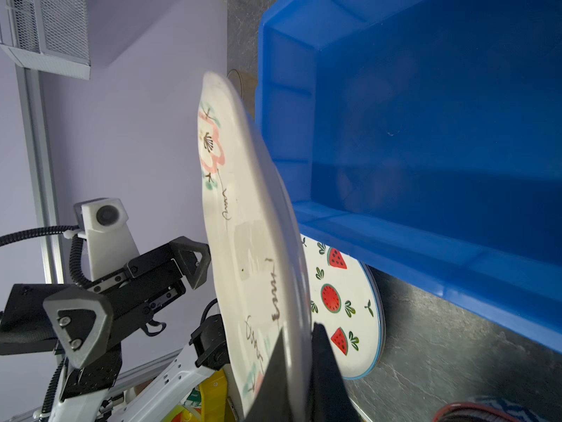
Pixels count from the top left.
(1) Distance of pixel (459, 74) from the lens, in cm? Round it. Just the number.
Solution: 20
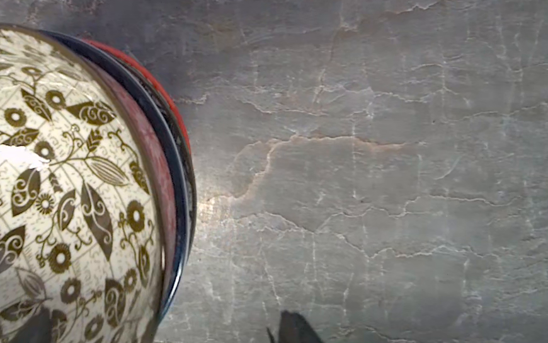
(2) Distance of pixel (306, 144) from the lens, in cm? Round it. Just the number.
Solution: 27
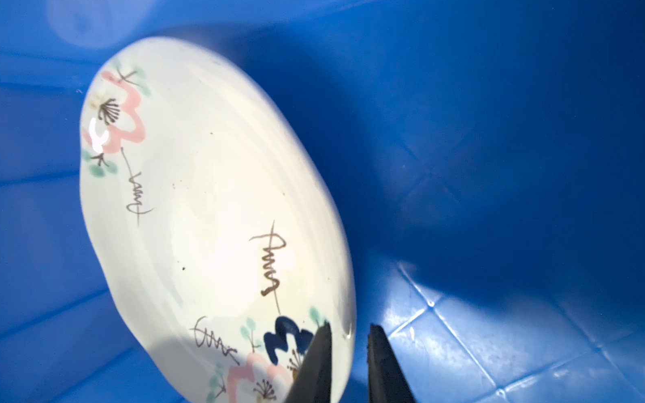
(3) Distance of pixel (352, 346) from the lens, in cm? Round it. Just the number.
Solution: 11
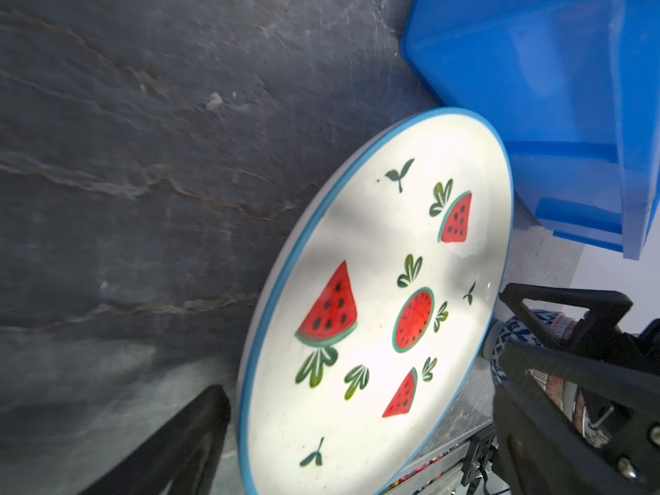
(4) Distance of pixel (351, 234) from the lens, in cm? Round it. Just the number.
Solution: 11
